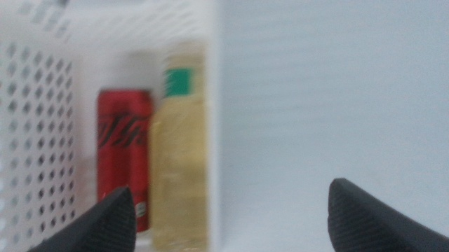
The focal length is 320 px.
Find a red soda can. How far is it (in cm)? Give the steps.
Position in the image: (125, 164)
Edge pixels: (98, 159), (147, 161)
Span in the image = √((147 − 98)² + (161 − 159)²) = 49 px
Physical span ≈ 4.7 cm
Distance from the camera = focal length × physical span / span in the image = 320 × 4.7 / 49 = 30.7 cm
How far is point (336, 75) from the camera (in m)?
0.356
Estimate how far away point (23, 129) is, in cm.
27.8
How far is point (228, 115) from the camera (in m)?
0.364
